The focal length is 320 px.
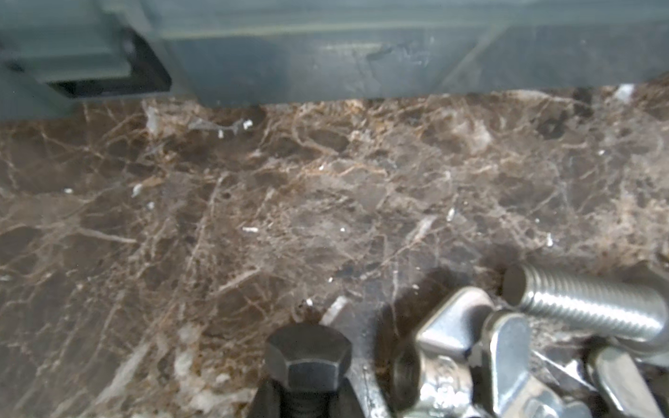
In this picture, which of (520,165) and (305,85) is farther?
(520,165)

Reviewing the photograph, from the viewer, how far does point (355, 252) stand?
0.349 feet

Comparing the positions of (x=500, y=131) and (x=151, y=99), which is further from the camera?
(x=500, y=131)

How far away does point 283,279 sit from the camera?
0.101m

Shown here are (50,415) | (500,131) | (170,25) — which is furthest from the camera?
(500,131)

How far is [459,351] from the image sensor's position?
96mm

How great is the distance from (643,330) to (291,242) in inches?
4.20

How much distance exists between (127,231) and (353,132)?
0.258 ft

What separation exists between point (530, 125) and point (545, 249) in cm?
4.1

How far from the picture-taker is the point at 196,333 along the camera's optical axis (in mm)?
94

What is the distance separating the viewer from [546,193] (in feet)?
0.398

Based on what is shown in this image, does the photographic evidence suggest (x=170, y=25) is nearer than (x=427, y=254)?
Yes

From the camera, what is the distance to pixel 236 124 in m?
0.103

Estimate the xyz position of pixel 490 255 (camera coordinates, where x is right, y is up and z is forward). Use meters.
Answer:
(0.053, -0.015, 0.115)

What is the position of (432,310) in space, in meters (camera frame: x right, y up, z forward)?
(0.030, -0.030, 0.102)

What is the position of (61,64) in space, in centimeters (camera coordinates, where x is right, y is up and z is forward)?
(-5.7, 2.8, 6.1)

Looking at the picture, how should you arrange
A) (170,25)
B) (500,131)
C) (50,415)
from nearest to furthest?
(170,25)
(50,415)
(500,131)

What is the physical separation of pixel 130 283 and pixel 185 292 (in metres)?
0.017

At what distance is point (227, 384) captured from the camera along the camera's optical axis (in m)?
0.094

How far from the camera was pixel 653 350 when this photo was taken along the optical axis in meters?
0.103

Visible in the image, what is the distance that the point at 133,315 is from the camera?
0.091 metres

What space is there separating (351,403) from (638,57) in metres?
0.124

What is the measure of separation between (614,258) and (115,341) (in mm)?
170
